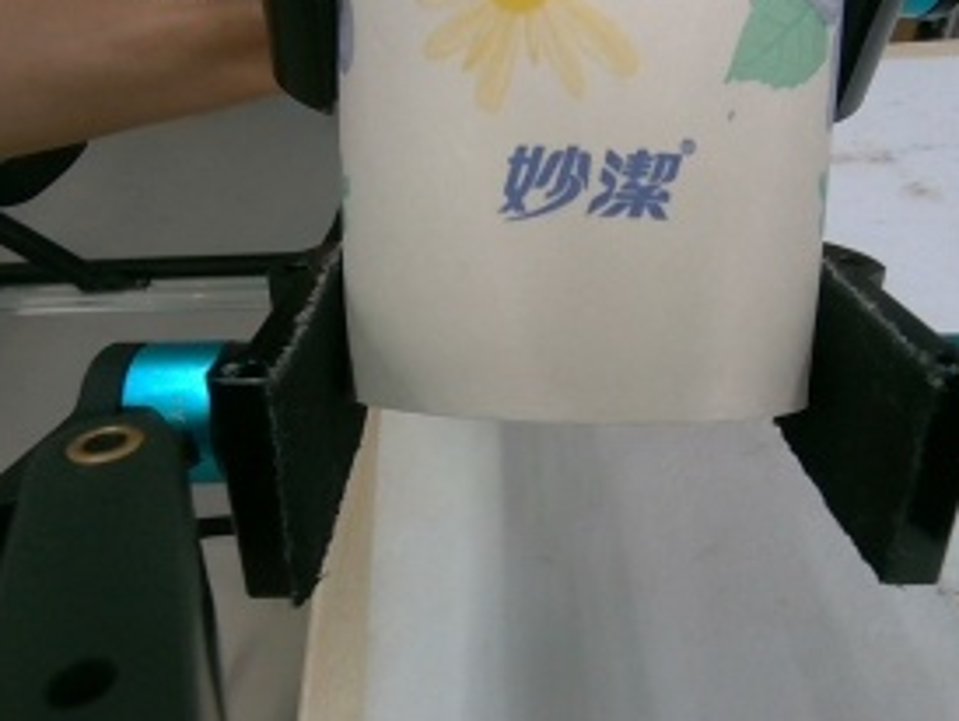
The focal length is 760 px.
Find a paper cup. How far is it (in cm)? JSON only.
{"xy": [586, 64], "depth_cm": 7.6}
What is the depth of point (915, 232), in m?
0.321
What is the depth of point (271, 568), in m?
0.079
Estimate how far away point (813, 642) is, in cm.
17.6
